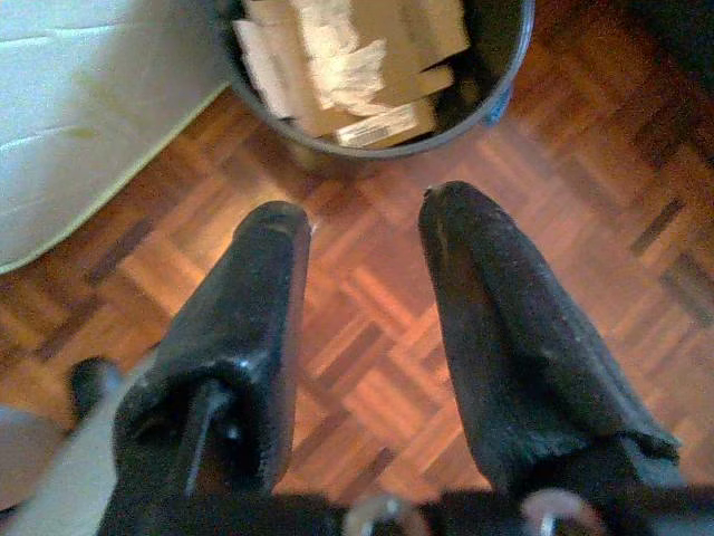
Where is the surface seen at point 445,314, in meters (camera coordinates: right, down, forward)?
(0.017, 0.010, 0.085)

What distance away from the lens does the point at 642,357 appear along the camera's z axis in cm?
72.6

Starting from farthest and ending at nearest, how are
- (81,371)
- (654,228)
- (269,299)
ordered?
1. (654,228)
2. (81,371)
3. (269,299)

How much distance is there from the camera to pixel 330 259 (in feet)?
2.21

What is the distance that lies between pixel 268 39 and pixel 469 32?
214 mm

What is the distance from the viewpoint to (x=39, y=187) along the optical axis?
0.53 meters

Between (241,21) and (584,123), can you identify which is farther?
(584,123)

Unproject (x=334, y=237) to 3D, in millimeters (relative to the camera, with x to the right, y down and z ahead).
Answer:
(-29, -39, 674)

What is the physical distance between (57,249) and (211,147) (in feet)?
0.84

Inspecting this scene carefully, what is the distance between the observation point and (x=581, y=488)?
0.211ft

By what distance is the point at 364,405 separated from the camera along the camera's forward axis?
0.67 m

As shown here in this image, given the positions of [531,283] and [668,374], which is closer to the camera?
[531,283]

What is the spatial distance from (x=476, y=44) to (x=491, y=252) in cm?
46.8

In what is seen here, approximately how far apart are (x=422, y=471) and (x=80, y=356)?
522 millimetres

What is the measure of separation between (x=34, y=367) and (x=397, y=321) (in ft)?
1.69

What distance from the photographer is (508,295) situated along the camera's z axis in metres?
0.06

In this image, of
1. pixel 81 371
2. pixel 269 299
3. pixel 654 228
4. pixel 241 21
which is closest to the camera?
pixel 269 299

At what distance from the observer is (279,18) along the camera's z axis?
0.49 meters

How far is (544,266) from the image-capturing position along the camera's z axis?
68 millimetres

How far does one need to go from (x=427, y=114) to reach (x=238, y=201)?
0.983ft

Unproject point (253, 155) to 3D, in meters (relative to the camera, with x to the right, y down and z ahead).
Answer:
(-0.144, -0.156, 0.655)

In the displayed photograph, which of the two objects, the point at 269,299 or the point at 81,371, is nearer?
the point at 269,299

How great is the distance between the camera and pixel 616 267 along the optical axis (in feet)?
2.37
